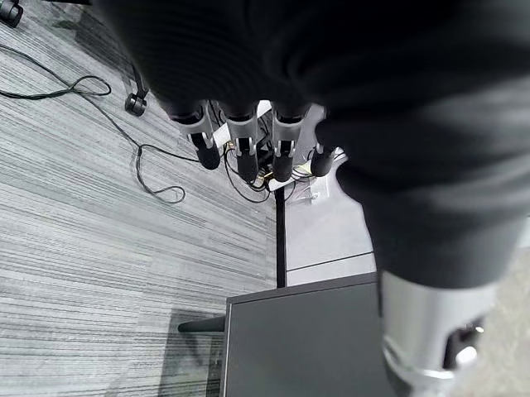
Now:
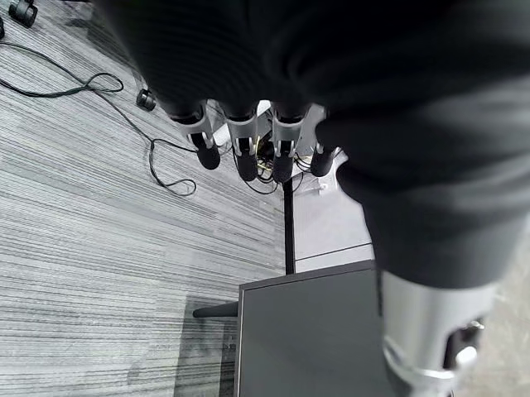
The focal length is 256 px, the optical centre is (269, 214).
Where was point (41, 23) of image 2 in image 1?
[27, 23]
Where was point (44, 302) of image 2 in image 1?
[15, 316]
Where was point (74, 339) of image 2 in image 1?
[47, 356]
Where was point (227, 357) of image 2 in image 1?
[214, 374]
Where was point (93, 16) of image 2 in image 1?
[82, 18]
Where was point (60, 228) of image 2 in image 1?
[37, 236]
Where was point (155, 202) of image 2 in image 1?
[141, 209]
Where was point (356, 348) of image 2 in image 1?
[349, 369]
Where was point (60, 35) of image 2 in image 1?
[46, 36]
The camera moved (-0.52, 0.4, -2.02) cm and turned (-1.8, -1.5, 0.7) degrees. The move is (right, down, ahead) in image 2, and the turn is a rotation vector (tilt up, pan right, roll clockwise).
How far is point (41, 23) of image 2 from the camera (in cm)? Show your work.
In image 1: (27, 23)
Lens distortion: too large to triangulate
Estimated depth ≈ 59.8 cm
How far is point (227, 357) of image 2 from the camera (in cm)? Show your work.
In image 1: (214, 374)
Lens distortion: small
Corrected for the turn = (214, 374) rotated by (1.8, 1.5, -0.7) degrees = (224, 363)
Disparity in y = 363 - 357 = 6 px, too small to triangulate
Estimated depth ≈ 71.0 cm
